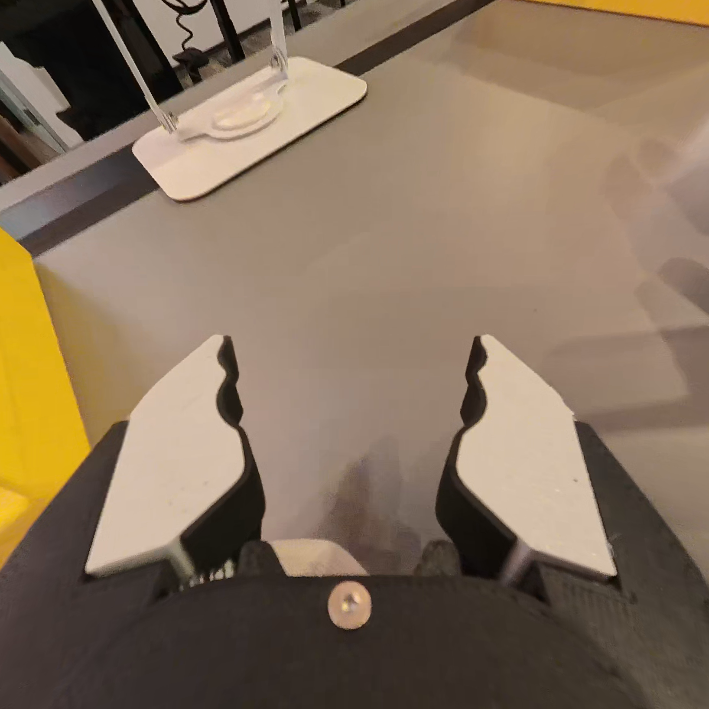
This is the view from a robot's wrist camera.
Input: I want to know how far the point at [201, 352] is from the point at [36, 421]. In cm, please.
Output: 12.5
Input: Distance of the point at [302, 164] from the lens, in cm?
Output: 31.4
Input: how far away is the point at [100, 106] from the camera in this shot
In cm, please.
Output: 155.2
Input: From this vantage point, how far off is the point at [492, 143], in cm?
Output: 27.7
